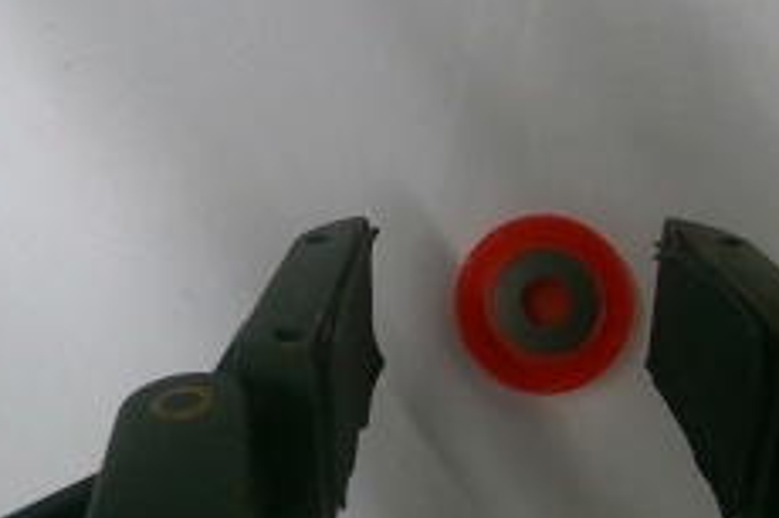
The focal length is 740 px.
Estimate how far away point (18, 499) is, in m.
0.121
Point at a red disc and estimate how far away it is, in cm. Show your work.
Location: (543, 370)
Edges: (481, 242), (606, 367)
Apparent span = √((606 - 481)² + (367 - 242)²) = 177 px
Physical span ≈ 2.9 cm
Distance = focal length × physical span / apparent span = 740 × 2.9 / 177 = 12.1 cm
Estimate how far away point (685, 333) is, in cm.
9.3
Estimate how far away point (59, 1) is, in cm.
12.9
